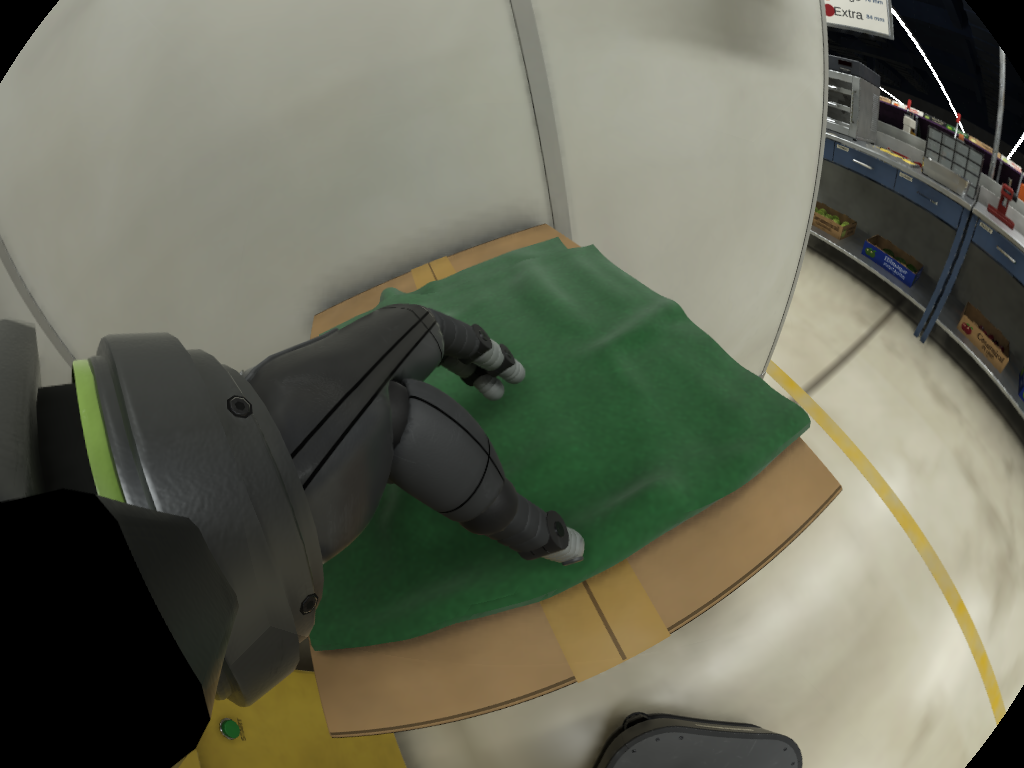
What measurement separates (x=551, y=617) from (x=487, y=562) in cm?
4.0

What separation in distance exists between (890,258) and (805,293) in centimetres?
72.0

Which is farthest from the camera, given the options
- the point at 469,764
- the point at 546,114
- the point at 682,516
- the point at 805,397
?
the point at 805,397

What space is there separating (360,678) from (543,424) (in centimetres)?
17.2

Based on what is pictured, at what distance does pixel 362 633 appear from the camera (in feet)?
0.433

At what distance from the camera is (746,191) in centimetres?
49.2

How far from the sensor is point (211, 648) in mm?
11

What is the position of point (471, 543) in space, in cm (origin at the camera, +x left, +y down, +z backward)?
(2.0, 7.8, -16.3)

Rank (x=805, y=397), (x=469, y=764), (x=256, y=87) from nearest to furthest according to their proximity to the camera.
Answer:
1. (x=256, y=87)
2. (x=469, y=764)
3. (x=805, y=397)

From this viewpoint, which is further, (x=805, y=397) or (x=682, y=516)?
(x=805, y=397)

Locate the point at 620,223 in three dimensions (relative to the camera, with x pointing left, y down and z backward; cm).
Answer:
(-15.6, -23.1, -46.3)

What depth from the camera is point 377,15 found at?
0.642ft

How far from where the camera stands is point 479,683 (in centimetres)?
11.7

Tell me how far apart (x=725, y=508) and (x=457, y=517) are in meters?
0.137

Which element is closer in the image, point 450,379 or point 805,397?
point 450,379

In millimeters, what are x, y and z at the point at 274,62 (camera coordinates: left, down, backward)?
(229, -310, -188)

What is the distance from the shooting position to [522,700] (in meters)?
0.109

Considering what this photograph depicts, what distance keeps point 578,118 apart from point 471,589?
18.37 inches

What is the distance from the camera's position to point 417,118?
290 millimetres

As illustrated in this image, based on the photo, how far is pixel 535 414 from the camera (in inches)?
8.26

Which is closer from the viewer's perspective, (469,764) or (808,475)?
(808,475)

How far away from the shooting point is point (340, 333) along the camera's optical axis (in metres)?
0.081

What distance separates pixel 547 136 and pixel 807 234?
0.766 metres
